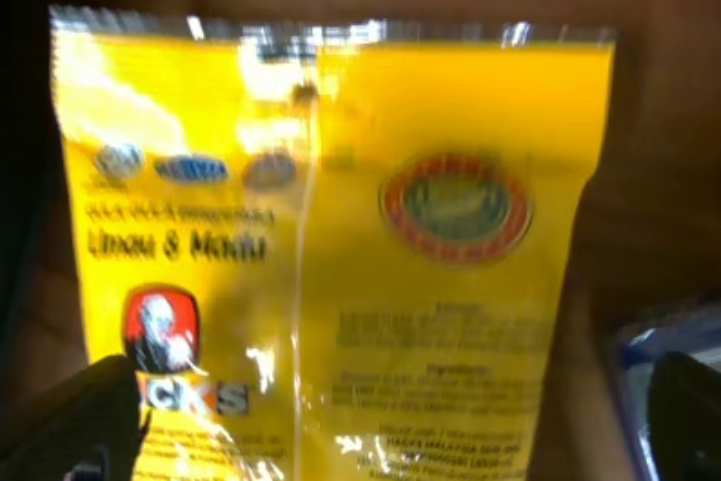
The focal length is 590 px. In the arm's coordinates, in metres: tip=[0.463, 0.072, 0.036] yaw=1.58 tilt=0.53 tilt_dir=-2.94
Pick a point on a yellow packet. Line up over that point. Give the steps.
Yellow packet: at (327, 171)
Going straight down, the gripper lands at: (389, 389)
Offset right in the picture: about -0.014 m
Offset up in the picture: about 0.039 m
Picture right, in the arm's axes = (cos(yaw), sin(yaw)) = (cos(1.58), sin(1.58)) = (-0.009, 1.000)
Picture up, in the arm's axes = (-sin(yaw), cos(yaw)) = (-1.000, -0.009)
Move = offset right * picture right + offset up * picture up = -0.014 * (-0.009, 1.000) + 0.039 * (-1.000, -0.009) = (-0.039, -0.014) m
New position = tip + move = (0.463, 0.072) + (-0.039, -0.014) = (0.424, 0.058) m
Length of the move = sqrt((-0.039)^2 + (-0.014)^2) = 0.041 m
Lined up to begin with (within 0.02 m)? 0.041 >= 0.02, so no
